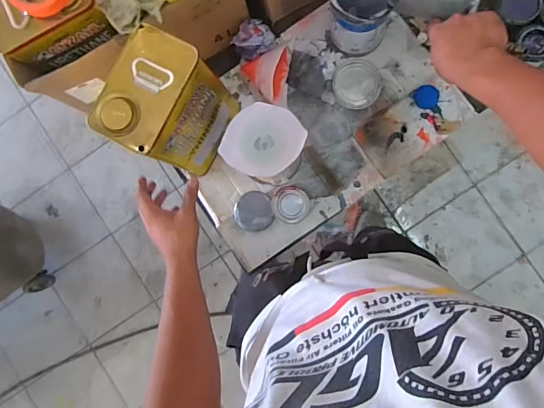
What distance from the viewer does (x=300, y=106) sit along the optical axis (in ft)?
2.628

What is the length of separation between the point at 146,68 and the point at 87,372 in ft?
4.427

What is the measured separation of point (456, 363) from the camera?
0.851ft

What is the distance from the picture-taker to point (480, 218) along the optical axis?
4.647 feet

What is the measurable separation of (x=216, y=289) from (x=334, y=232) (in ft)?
1.596

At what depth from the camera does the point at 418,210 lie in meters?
1.440

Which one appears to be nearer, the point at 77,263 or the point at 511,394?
the point at 511,394

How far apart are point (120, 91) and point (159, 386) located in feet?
1.296

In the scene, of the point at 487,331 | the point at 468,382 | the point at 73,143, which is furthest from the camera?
the point at 73,143

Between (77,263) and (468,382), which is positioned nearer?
(468,382)

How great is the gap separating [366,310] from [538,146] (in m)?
0.250

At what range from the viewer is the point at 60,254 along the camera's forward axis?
1.547 meters

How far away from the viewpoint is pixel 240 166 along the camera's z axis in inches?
25.50

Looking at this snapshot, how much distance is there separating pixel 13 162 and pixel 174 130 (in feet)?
4.328

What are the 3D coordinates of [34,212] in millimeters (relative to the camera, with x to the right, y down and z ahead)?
(-872, 32, 1532)

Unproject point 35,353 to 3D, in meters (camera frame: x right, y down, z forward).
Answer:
(-0.863, 0.546, 1.523)

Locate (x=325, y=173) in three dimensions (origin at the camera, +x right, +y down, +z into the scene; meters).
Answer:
(0.103, -0.058, 0.767)

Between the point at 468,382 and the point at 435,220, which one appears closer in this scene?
the point at 468,382

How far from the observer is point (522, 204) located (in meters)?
1.423

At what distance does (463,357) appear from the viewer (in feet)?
0.855

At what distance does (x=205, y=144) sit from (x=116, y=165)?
0.986 m

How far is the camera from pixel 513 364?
240mm

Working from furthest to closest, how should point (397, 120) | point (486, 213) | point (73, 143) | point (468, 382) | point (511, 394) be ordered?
point (73, 143) > point (486, 213) > point (397, 120) > point (468, 382) > point (511, 394)
